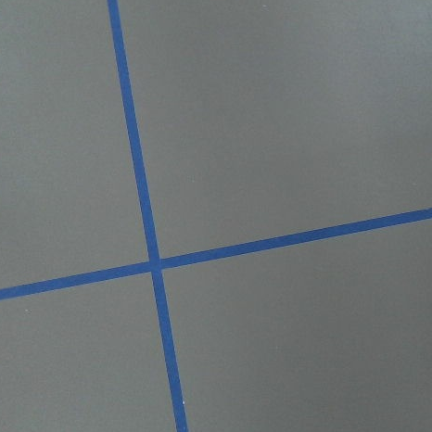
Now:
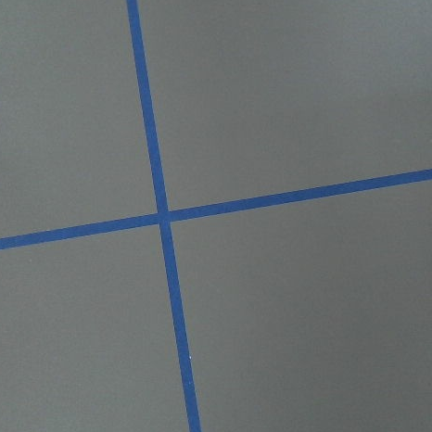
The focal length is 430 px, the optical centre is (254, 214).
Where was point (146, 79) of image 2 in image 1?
[136, 131]
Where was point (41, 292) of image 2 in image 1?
[37, 341]
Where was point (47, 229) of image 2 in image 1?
[43, 279]
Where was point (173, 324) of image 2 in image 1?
[166, 370]
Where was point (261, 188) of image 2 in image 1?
[249, 234]
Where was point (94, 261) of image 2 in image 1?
[88, 310]
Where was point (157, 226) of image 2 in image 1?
[149, 274]
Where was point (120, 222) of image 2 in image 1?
[113, 270]
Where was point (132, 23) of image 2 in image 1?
[121, 78]
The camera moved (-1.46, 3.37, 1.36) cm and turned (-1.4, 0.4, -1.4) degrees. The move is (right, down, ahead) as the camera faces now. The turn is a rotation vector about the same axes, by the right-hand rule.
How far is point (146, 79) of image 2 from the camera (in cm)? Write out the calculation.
In image 1: (136, 131)
Lens distortion: small
Without the rotation = (136, 131) rotated by (1.4, -0.4, 1.4) degrees = (134, 117)
Disparity in y = 117 − 79 = 38 px
Pixels from centre = 117 − 214 = -97 px
Depth = (focal length × move down − pixels from centre × move ahead) ÷ disparity = (430 × 3.37 − (-97) × 1.36) ÷ 38 = (1449.1 − (-131.92)) ÷ 38 = 1581.02 ÷ 38 = 41.6 cm
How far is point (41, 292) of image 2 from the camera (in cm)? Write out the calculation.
In image 1: (37, 341)
Lens distortion: small
Without the rotation = (37, 341) rotated by (1.4, -0.4, 1.4) degrees = (32, 325)
Disparity in y = 325 − 292 = 33 px
Pixels from centre = 325 − 214 = 111 px
Depth = (focal length × move down − pixels from centre × move ahead) ÷ disparity = (430 × 3.37 − 111 × 1.36) ÷ 33 = (1449.1 − 150.96) ÷ 33 = 1298.14 ÷ 33 = 39.3 cm
